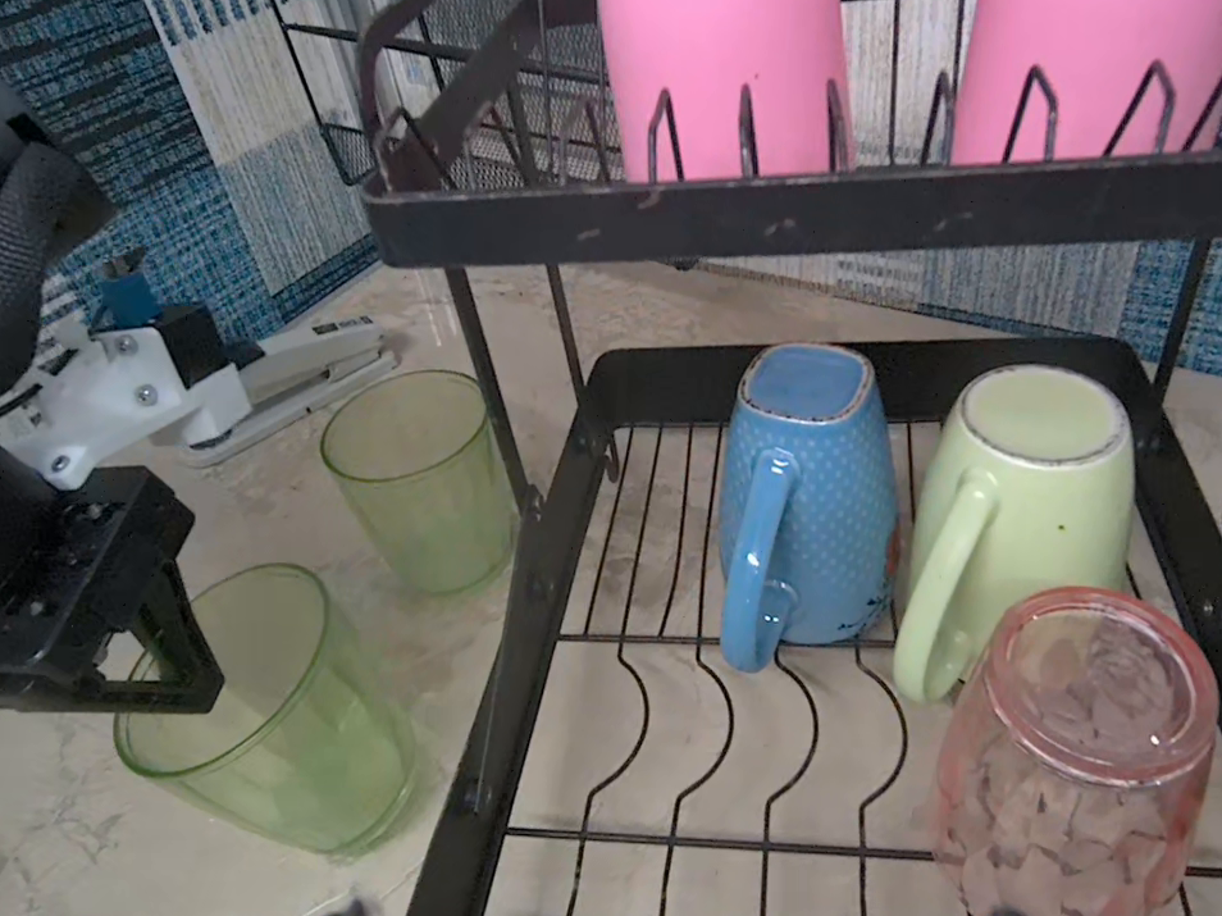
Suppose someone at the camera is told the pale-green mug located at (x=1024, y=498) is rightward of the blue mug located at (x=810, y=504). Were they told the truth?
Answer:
yes
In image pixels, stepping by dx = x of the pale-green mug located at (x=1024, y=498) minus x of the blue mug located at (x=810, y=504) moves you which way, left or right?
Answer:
right
